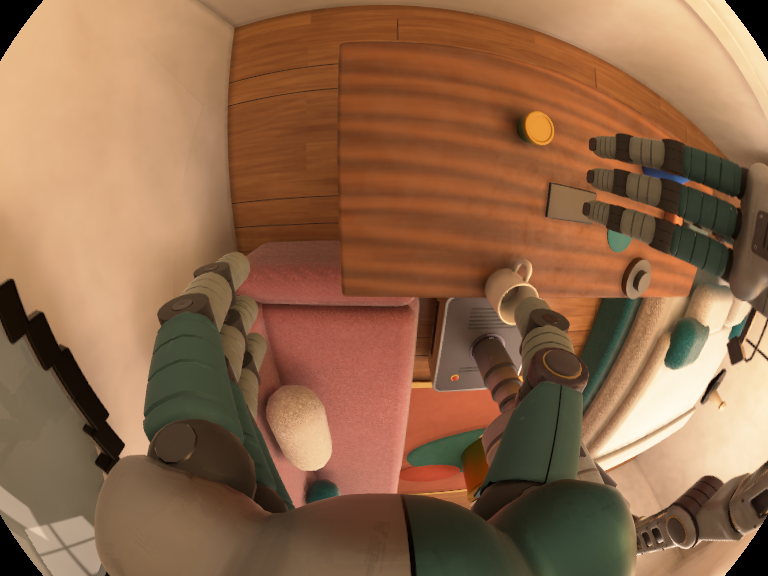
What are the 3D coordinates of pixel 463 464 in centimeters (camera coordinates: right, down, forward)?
(75.6, 167.7, 209.8)

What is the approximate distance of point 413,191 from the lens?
1.529 feet

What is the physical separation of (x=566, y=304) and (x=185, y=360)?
6.432ft

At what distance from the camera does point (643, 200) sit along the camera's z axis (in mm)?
155

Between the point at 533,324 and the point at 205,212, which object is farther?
the point at 205,212

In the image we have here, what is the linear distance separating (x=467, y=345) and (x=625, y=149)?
1.25 meters

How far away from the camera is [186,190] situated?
88.0cm

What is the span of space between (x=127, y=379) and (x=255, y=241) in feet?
3.25

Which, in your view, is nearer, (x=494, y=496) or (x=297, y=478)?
(x=494, y=496)

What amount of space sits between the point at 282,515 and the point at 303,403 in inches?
38.17

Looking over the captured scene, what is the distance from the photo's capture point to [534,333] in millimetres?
152

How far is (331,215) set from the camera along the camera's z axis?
1316mm

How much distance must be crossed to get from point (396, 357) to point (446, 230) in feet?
2.28

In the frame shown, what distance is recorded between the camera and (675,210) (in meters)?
0.12

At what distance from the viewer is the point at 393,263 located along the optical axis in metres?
0.53

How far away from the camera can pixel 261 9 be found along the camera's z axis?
716 mm

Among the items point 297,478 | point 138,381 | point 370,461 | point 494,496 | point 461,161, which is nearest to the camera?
point 494,496

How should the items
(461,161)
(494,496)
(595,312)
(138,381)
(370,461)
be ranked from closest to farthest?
(494,496) → (461,161) → (138,381) → (370,461) → (595,312)

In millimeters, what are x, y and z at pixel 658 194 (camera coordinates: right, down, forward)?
(240, -82, 136)

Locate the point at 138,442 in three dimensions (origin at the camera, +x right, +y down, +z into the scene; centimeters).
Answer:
(-85.6, 53.9, 54.2)

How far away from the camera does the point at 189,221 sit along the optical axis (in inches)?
36.68

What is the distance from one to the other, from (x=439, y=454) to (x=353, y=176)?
255.1 centimetres

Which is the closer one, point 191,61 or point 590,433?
point 191,61
